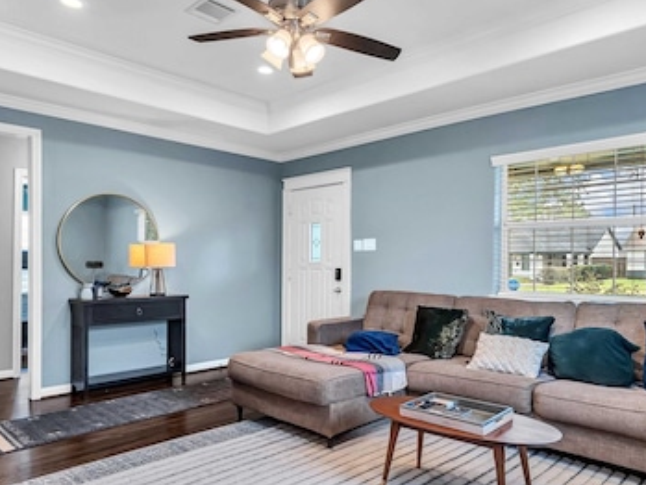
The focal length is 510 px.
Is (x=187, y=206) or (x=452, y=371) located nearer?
(x=452, y=371)

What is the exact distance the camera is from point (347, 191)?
5.50 metres

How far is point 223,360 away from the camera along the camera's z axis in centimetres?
572

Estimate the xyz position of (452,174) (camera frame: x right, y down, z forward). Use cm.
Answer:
(119, -61, 456)

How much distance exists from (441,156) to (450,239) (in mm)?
781

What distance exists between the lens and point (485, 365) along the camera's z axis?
3303 mm

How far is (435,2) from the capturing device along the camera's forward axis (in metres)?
3.17

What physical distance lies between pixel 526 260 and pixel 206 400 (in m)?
2.88

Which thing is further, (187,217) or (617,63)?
(187,217)

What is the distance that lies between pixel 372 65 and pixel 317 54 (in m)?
1.51

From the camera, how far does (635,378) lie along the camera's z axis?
9.63 feet

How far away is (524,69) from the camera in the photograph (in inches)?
137

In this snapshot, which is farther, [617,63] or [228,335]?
[228,335]

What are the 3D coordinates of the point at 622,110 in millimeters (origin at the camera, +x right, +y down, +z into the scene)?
(2160, -947, 3529)

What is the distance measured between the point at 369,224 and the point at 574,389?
2.86m

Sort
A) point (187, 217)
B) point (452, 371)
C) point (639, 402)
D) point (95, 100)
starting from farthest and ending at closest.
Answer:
point (187, 217)
point (95, 100)
point (452, 371)
point (639, 402)

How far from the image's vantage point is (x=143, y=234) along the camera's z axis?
5170 millimetres

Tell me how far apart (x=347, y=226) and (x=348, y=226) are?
3cm

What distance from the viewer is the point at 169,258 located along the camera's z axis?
4871mm

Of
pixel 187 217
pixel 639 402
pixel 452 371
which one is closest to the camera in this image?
pixel 639 402

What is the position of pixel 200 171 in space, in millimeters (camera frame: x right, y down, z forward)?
(-1261, -747, 5618)

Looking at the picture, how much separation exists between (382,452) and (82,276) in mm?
3230

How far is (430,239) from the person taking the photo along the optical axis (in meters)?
4.70
